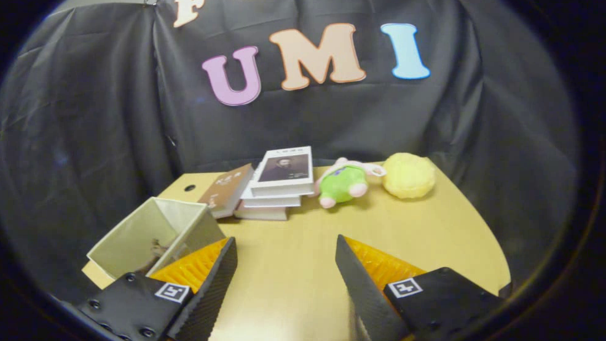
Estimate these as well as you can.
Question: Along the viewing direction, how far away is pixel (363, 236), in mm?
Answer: ~446mm.

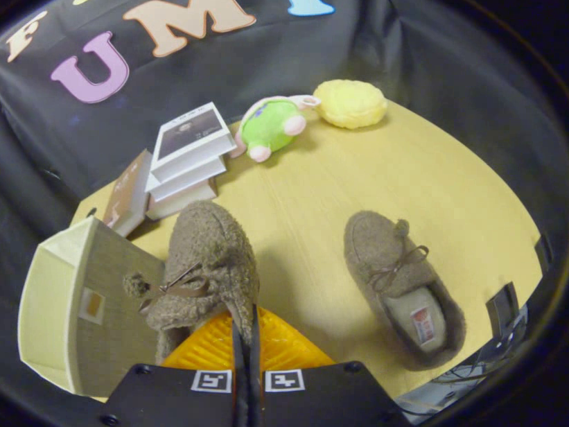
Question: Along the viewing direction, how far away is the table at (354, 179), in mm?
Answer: ~384mm.

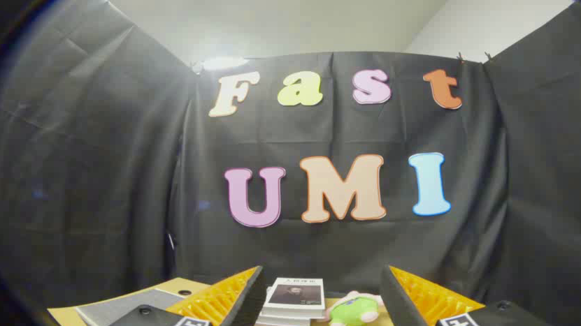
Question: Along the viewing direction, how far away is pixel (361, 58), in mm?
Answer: ~1167mm.

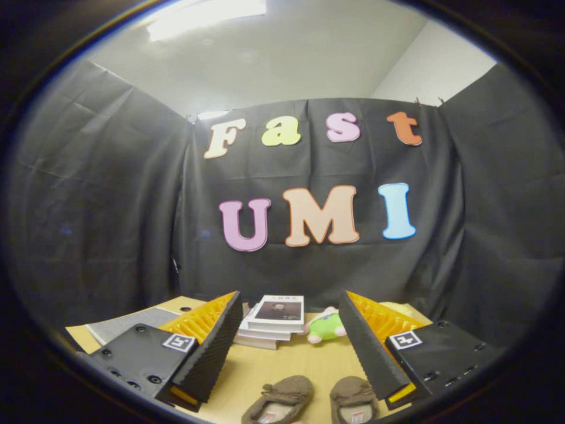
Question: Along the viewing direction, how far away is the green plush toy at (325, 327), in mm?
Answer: ~464mm.

